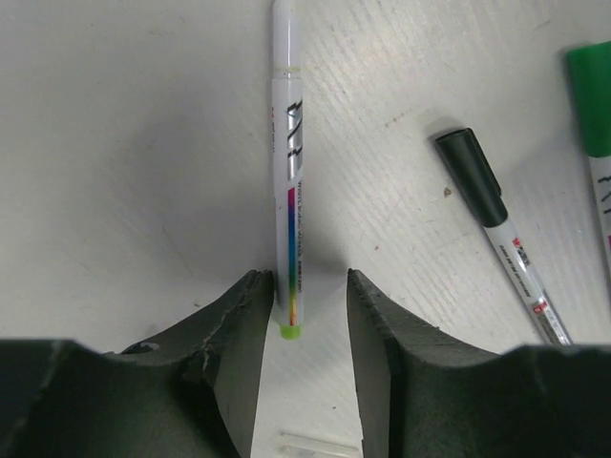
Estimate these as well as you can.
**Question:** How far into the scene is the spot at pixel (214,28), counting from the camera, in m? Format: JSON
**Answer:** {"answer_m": 0.118}

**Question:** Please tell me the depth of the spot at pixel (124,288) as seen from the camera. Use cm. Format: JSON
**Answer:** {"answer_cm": 14.7}

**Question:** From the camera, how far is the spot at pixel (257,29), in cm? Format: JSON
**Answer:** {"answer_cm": 11.9}

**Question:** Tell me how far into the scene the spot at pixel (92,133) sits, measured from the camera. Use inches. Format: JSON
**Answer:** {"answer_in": 4.9}

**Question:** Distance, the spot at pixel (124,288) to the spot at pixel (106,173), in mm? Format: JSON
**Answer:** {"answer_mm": 46}

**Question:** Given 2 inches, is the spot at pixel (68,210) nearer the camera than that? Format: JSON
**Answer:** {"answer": false}

